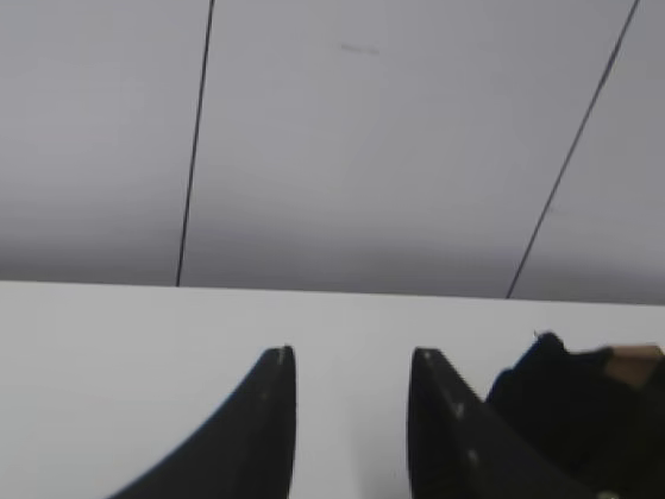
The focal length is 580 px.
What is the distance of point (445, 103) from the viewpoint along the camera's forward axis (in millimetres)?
505

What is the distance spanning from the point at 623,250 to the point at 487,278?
15.2cm

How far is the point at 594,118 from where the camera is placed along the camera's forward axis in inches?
21.01

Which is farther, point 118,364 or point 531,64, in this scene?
point 531,64

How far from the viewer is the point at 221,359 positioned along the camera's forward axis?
400mm

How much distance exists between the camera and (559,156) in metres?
0.55

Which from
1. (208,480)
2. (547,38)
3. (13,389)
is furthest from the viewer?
(547,38)

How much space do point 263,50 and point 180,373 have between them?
250 millimetres

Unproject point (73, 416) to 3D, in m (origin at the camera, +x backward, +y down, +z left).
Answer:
(-0.340, 0.095, 0.147)

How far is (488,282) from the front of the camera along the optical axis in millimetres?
620

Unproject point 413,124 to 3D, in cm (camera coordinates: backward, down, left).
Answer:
(-51.1, -11.1, -7.1)

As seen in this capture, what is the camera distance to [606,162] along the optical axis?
561 millimetres

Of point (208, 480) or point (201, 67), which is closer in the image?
point (208, 480)

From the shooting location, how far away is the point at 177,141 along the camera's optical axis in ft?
1.56

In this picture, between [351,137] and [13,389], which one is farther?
[351,137]

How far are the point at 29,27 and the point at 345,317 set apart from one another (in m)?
0.31

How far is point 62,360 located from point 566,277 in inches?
19.58

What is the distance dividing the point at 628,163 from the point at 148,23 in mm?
453

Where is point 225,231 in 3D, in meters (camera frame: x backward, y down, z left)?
(-0.536, -0.017, 0.098)

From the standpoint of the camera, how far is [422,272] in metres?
0.60

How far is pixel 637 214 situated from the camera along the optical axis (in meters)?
0.60

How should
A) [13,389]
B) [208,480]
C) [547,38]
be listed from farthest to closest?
[547,38], [13,389], [208,480]

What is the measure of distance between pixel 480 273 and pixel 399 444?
0.951 ft
